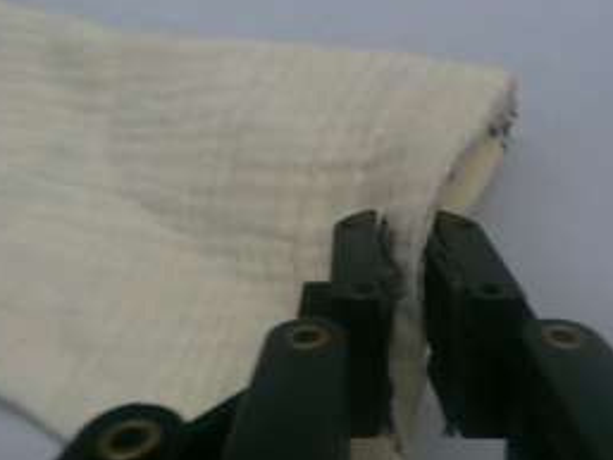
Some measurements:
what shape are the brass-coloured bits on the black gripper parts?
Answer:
they're round, like little rings.
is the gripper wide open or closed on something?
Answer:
closed on something
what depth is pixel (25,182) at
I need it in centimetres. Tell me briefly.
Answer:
Depth: 18.9 cm.
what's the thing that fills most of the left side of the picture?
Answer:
a cream-coloured cloth
